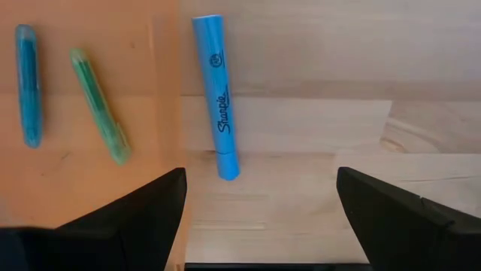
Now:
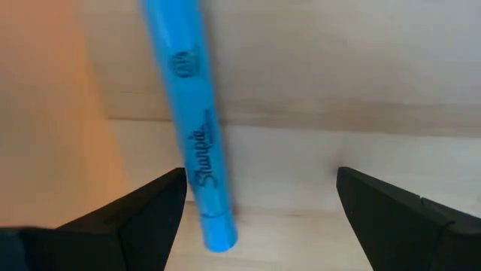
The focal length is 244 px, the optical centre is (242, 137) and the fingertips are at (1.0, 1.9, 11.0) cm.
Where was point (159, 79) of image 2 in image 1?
[199, 71]
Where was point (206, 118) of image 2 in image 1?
[226, 89]
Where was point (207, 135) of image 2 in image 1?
[226, 99]
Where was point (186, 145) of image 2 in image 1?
[214, 105]
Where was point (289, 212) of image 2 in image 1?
[277, 154]
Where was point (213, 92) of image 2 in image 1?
[229, 77]
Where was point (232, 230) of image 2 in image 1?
[237, 165]
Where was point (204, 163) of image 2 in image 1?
[223, 116]
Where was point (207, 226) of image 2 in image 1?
[220, 160]
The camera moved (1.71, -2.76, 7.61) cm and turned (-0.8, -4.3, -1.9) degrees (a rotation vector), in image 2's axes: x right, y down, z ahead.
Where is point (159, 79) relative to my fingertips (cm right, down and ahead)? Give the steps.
In image 1: (199, 71)
Lens distortion: small
With the camera's turn undone = (199, 71) rotated by (0.8, 4.3, 1.9) degrees = (220, 67)
Disparity in x = 220 − 159 = 61 px
Pixels from centre = 220 − 242 = -22 px
Depth = (focal length × move right − pixels from centre × move ahead) / disparity = (244 × 1.71 − (-22) × 7.61) / 61 = (417.24 − (-167.42)) / 61 = 584.66 / 61 = 9.6 cm
Right of the camera = (x − centre x) × depth / focal length = (159 − 242) × 9.6 / 244 = -3.3 cm
Down from the camera = (y − centre y) × depth / focal length = (79 − 137) × 9.6 / 244 = -2.3 cm
From the fingertips = (right, down, depth) − fingertips = (-3.3, -2.3, 9.6) − (1.0, 1.9, 11.0) = (-4.3, -4.2, -1.4) cm
Is that point where the fingertips would close? no
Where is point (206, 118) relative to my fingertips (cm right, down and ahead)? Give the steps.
In image 1: (226, 89)
Lens distortion: small
With the camera's turn undone = (226, 89) rotated by (0.8, 4.3, 1.9) degrees = (246, 85)
Disparity in x = 246 − 206 = 40 px
Pixels from centre = 246 − 242 = 4 px
Depth = (focal length × move right − pixels from centre × move ahead) / disparity = (244 × 1.71 − 4 × 7.61) / 40 = (417.24 − 30.44) / 40 = 386.8 / 40 = 9.7 cm
Right of the camera = (x − centre x) × depth / focal length = (206 − 242) × 9.7 / 244 = -1.4 cm
Down from the camera = (y − centre y) × depth / focal length = (118 − 137) × 9.7 / 244 = -0.8 cm
From the fingertips = (right, down, depth) − fingertips = (-1.4, -0.8, 9.7) − (1.0, 1.9, 11.0) = (-2.4, -2.7, -1.3) cm
Is that point where the fingertips would close? no
